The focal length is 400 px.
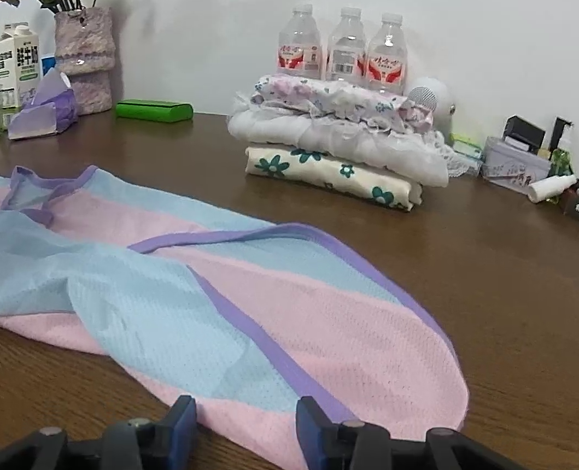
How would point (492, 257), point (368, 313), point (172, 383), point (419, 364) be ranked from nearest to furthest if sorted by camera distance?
point (172, 383)
point (419, 364)
point (368, 313)
point (492, 257)

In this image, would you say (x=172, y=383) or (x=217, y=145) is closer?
(x=172, y=383)

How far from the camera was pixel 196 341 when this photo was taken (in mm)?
202

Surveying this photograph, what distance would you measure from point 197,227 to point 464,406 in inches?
9.21

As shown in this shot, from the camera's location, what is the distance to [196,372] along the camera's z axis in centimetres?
18.4

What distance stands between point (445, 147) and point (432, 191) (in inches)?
4.69

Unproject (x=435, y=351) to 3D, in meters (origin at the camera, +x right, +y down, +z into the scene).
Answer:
(0.084, 0.063, 0.214)

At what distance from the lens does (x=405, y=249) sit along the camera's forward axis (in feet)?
1.113

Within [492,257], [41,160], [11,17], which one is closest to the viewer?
[492,257]

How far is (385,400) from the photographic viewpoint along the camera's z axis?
18.2 centimetres

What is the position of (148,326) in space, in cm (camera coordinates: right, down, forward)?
(-7.5, 4.8, 20.5)

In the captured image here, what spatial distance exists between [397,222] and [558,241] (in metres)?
0.233

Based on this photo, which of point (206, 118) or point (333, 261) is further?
point (206, 118)

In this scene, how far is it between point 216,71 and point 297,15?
0.693ft

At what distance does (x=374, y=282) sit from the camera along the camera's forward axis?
0.273 m

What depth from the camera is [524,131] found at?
56.4 centimetres

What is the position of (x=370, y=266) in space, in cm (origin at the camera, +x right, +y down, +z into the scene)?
(5.7, 2.1, 28.3)

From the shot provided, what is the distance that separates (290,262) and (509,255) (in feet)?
0.759

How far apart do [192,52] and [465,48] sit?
51.6cm

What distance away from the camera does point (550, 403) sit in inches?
7.67

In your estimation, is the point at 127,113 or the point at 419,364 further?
the point at 127,113

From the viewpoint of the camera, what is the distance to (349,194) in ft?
1.399

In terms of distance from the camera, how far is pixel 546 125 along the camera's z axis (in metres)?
0.582
